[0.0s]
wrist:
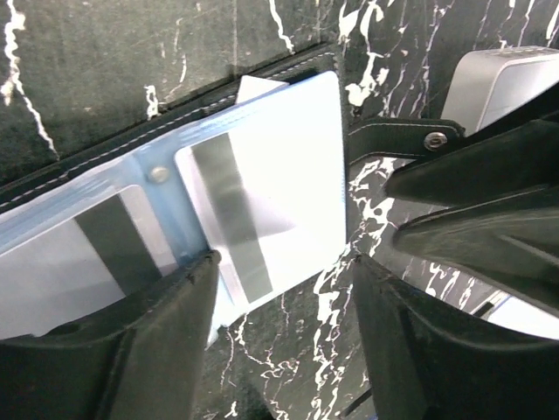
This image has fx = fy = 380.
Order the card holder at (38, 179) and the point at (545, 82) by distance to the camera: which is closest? The card holder at (38, 179) is nearer the lens.
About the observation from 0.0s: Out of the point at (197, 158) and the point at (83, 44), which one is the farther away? The point at (197, 158) is more distant.
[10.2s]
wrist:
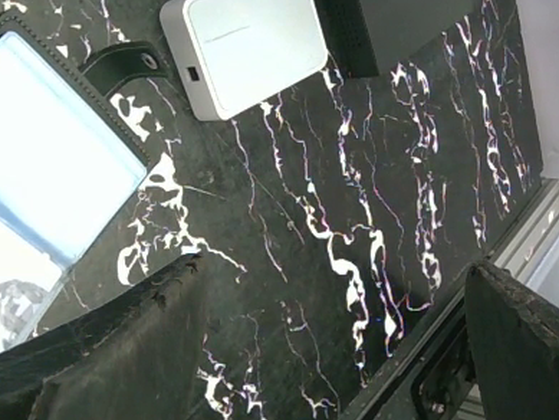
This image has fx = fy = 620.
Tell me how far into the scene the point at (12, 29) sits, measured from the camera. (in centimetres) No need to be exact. Depth: 29 centimetres.
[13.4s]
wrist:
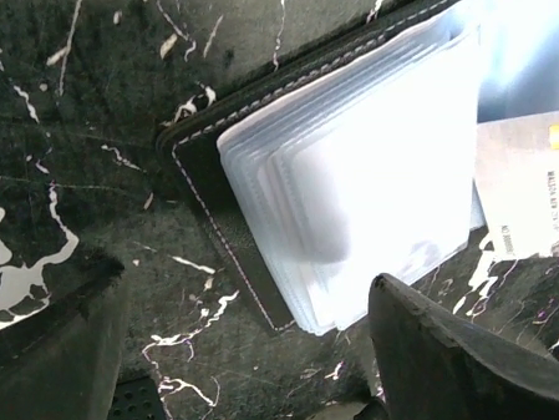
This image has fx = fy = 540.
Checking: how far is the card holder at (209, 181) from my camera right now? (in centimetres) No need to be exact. Looks like 13 centimetres.
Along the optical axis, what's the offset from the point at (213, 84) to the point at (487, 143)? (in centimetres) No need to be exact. The point at (487, 143) sits 4 centimetres further back.
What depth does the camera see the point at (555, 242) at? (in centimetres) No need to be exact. Roughly 19 centimetres.
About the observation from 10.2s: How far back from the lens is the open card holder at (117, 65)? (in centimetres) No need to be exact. The camera is 33 centimetres from the open card holder at (117, 65).
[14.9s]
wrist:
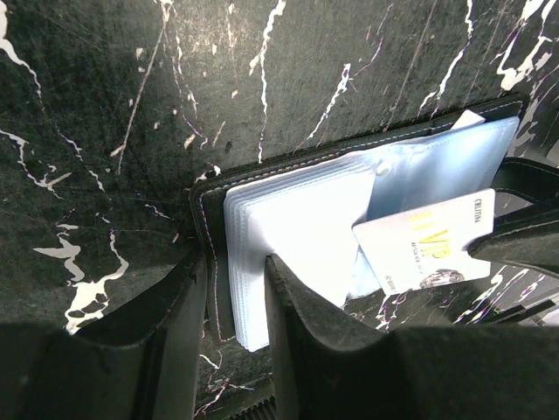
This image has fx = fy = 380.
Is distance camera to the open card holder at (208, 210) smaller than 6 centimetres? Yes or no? no
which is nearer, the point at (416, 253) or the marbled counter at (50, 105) Should be the marbled counter at (50, 105).
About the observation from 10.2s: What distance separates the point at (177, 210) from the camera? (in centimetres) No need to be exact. The camera is 37 centimetres from the point at (177, 210).
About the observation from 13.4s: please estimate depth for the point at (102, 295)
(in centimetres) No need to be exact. Approximately 13 centimetres.
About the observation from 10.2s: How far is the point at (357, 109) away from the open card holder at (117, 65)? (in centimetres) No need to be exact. Around 20 centimetres.
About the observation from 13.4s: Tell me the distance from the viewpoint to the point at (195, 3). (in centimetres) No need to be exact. The point at (195, 3) sits about 10 centimetres away.
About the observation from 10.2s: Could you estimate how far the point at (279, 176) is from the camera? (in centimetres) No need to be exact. Maybe 42 centimetres.
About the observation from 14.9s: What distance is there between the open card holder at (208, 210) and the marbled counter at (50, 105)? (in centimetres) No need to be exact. Approximately 6 centimetres.
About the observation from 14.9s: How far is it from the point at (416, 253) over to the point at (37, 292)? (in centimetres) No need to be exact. Close to 16 centimetres.
